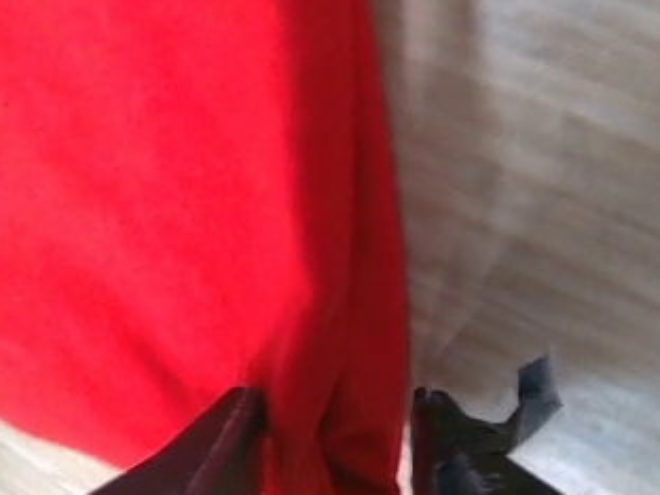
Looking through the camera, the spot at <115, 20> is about 12.6 cm away.
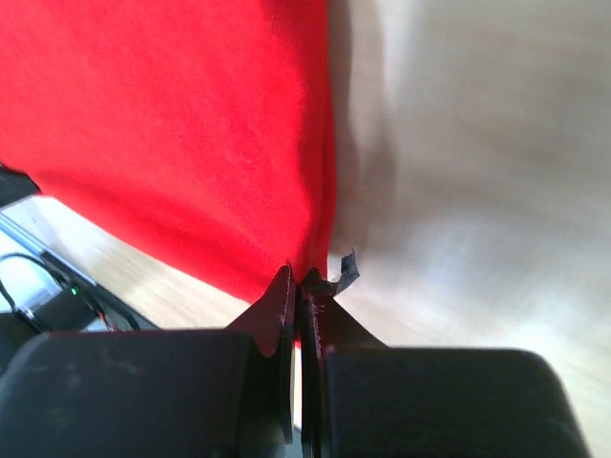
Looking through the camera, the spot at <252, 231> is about 16.8 cm away.
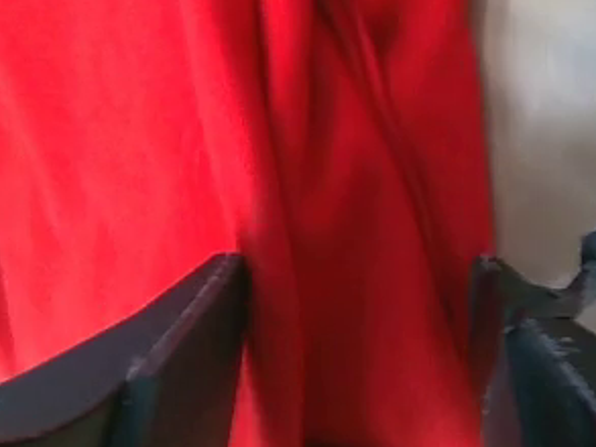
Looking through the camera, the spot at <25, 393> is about 8.3 cm away.
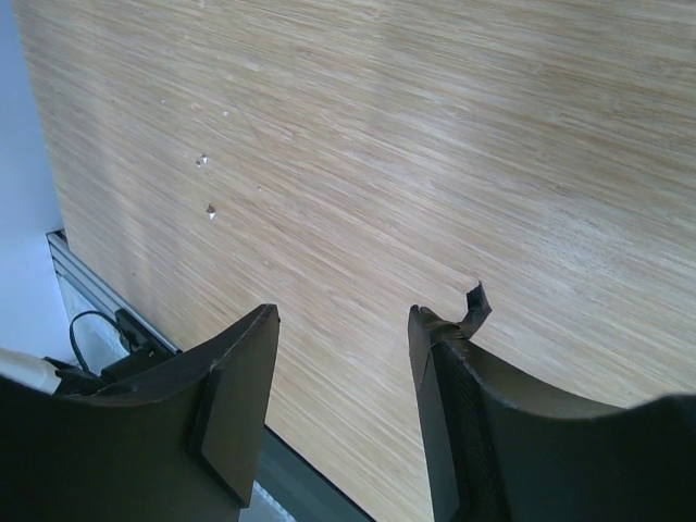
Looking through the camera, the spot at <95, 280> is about 61.1 cm away.
